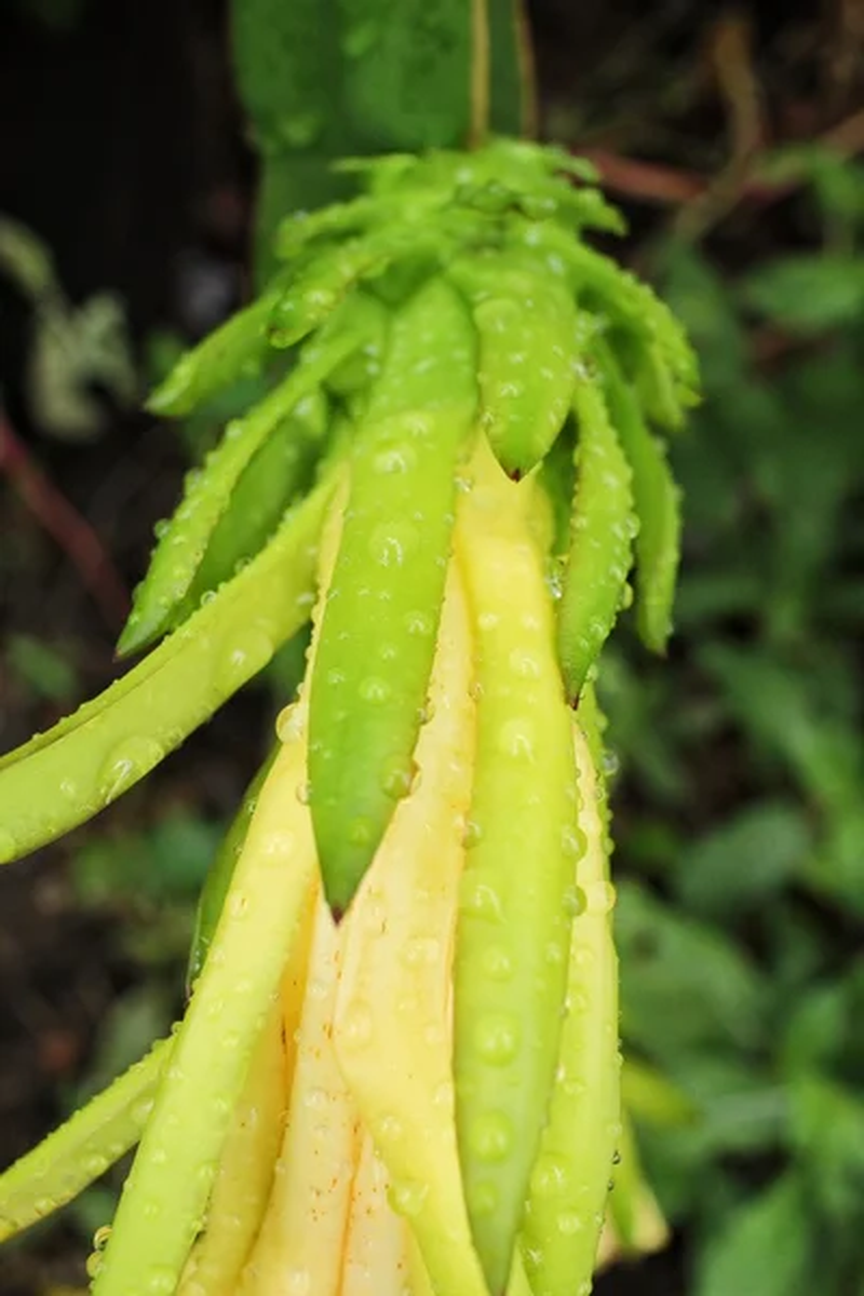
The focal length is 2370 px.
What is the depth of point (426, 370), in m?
0.266
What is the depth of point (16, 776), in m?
0.229
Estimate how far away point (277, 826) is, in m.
0.234
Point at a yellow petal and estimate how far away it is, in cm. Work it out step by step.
Location: (243, 1171)
Endpoints: (210, 1294), (279, 1003)
Apparent size = √((279 - 210)² + (1294 - 1003)²) = 299 px
Actual size ≈ 3.0 cm
Depth = focal length × actual size / apparent size = 2370 × 3.0 / 299 = 23.8 cm
